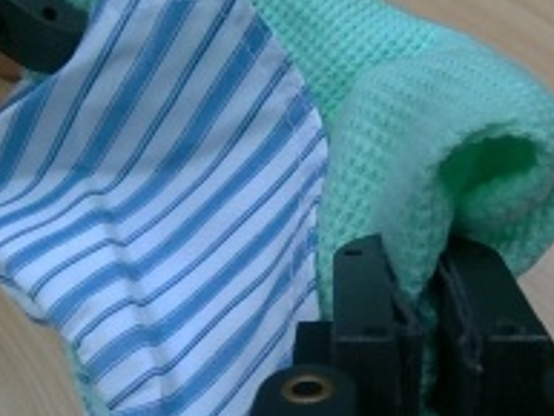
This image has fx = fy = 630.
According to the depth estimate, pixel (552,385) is 2.5 in from the camera.
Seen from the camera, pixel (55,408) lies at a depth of 8.7 in.
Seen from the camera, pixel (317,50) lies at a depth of 5.6 in.
